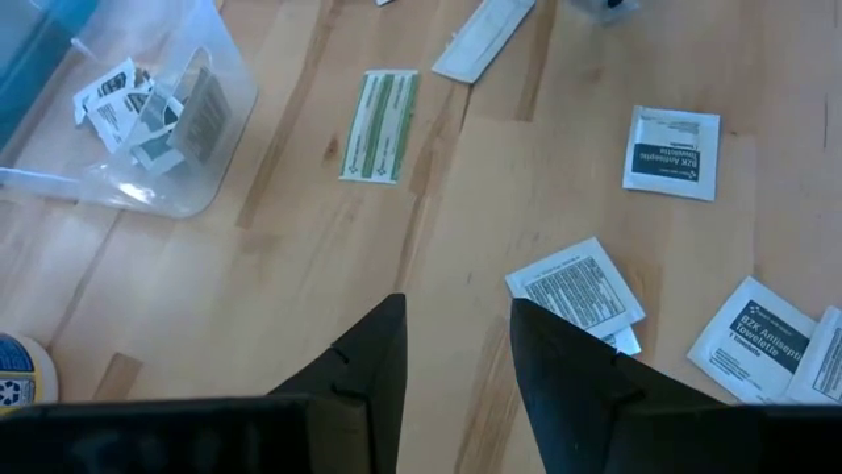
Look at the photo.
If motion from the square packet located at x=674, y=136's position to the green strip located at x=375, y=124's position continued one more equal step, would it end up to the left or right of the green strip?
left
After mirroring the image left-to-right, would the square packet located at x=674, y=136 sit to the left or right of the green strip?
left
